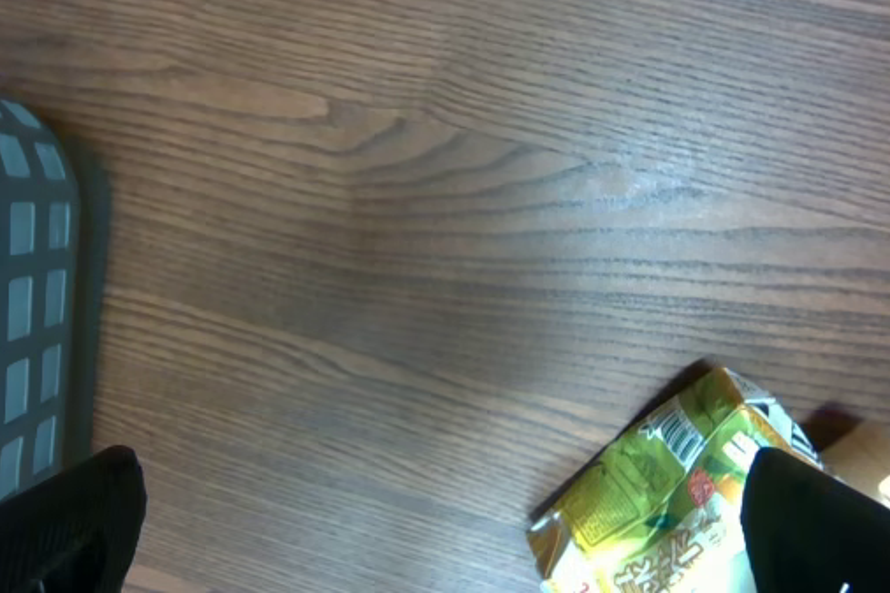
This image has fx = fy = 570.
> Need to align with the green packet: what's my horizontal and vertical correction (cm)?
right 9.2 cm; down 14.5 cm
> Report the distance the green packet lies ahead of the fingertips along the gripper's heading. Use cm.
11.0 cm
